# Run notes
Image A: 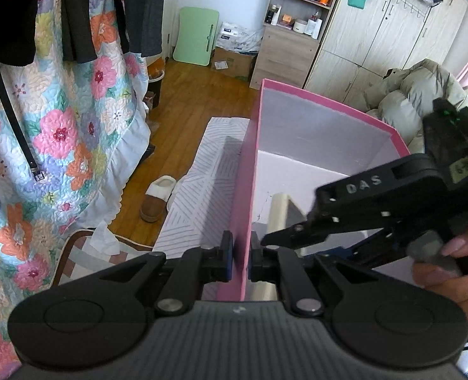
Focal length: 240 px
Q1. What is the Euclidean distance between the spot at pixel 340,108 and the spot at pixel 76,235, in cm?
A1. About 102.7 cm

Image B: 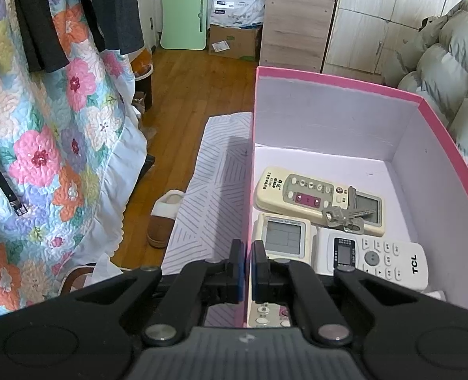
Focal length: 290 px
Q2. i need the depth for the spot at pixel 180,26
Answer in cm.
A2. About 208.1 cm

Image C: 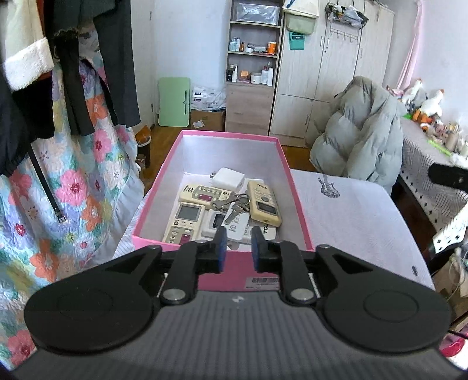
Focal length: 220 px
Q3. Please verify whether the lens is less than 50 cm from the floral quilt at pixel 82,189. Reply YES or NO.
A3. NO

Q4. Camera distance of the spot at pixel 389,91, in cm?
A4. About 144.1 cm

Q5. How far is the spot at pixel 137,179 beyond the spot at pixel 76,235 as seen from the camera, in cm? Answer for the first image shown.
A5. About 33.3 cm

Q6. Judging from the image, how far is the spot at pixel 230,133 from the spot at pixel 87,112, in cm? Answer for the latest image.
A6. About 74.2 cm

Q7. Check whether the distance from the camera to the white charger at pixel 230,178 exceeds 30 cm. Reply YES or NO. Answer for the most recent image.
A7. YES

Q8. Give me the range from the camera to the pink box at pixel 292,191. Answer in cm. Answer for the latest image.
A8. About 32.4 cm

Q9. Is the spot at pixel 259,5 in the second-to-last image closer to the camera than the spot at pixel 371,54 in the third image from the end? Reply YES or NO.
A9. NO

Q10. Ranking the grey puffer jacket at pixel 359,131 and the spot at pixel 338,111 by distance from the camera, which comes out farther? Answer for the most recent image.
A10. The spot at pixel 338,111

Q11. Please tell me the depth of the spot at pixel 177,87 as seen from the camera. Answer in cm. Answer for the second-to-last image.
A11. About 182.3 cm

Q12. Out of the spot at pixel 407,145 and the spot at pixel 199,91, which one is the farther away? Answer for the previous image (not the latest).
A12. The spot at pixel 199,91

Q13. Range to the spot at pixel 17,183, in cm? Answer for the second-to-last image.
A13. About 57.2 cm

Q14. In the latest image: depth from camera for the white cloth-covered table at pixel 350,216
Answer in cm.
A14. About 43.5 cm

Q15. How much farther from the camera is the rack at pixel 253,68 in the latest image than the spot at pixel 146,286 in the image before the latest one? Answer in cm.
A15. 194.8 cm

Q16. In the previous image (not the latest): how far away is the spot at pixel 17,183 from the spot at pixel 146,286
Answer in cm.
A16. About 70.1 cm

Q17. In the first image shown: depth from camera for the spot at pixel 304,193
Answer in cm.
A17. About 30.9 cm

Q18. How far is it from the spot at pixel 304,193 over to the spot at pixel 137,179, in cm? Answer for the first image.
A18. About 104.1 cm

